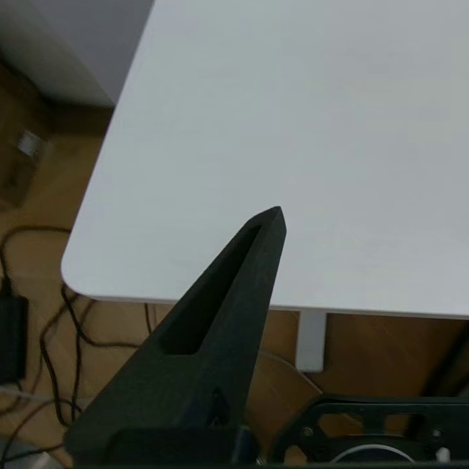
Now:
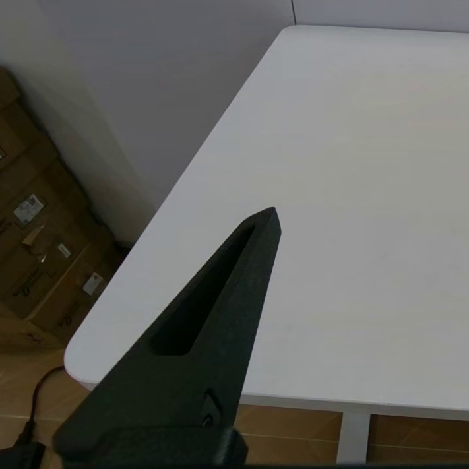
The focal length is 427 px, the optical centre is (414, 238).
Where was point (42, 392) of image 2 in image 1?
[7, 251]
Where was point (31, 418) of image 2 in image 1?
[5, 275]
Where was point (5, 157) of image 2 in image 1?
out of view
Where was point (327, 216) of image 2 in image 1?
[286, 132]
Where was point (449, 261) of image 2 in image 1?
[399, 182]
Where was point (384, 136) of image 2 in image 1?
[338, 36]
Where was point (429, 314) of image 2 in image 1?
[380, 232]
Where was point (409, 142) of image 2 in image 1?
[364, 44]
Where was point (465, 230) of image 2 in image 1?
[415, 150]
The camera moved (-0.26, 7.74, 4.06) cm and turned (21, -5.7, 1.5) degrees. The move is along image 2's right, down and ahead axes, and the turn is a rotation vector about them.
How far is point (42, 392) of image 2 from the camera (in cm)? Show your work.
Match in image 1: (7, 251)
Lens distortion: too large to triangulate
Depth by eye ≈ 98.9 cm
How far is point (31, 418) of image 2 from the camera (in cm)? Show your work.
Match in image 1: (5, 275)
Lens distortion: too large to triangulate
Depth by eye ≈ 94.4 cm
